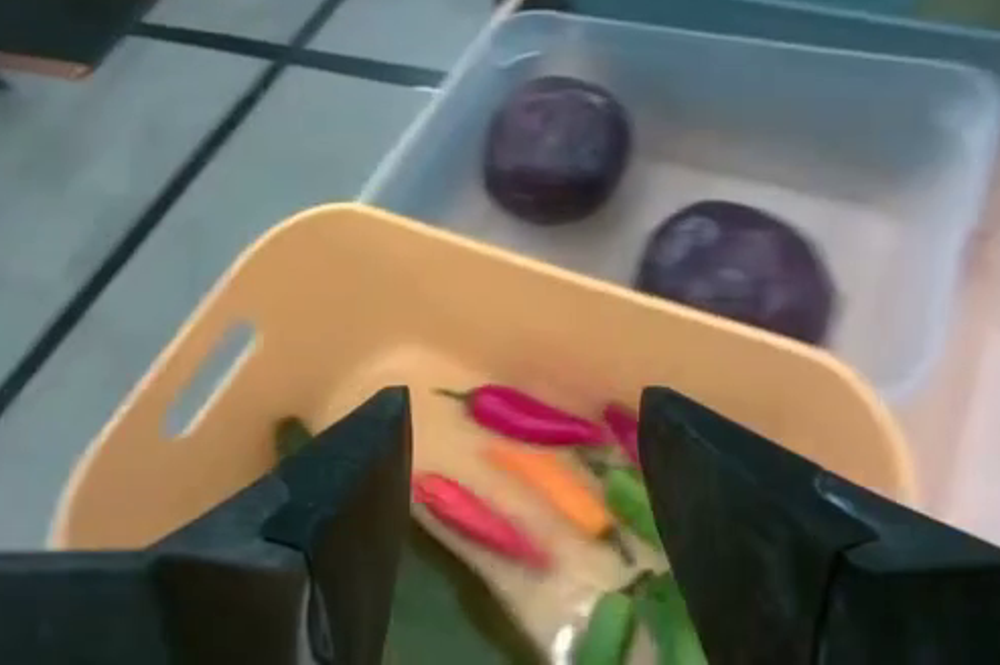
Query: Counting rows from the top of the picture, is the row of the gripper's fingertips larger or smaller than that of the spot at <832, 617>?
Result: Smaller
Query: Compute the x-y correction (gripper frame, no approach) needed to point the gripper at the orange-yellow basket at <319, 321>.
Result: 6.7 cm left and 3.7 cm down
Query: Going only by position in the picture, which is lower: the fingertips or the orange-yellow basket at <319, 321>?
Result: The fingertips
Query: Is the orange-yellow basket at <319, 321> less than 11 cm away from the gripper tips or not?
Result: No
